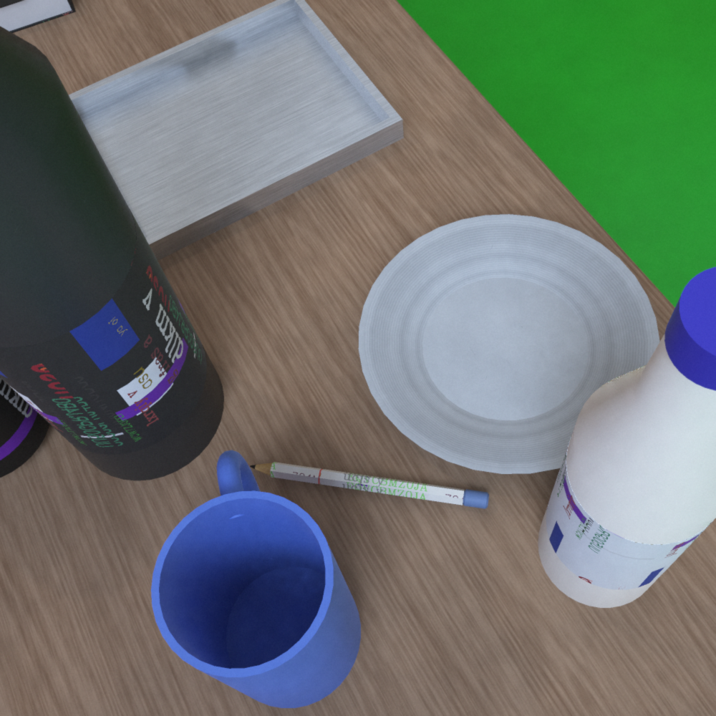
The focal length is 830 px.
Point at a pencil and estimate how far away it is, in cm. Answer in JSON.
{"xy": [375, 484], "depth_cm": 44.1}
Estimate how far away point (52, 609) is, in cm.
43.4
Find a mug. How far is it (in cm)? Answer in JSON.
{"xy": [256, 595], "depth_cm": 42.3}
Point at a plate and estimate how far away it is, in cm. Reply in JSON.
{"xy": [500, 339], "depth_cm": 47.9}
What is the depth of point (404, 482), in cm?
44.0
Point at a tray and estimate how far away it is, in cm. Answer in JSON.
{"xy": [233, 122], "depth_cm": 57.8}
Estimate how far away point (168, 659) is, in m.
0.416
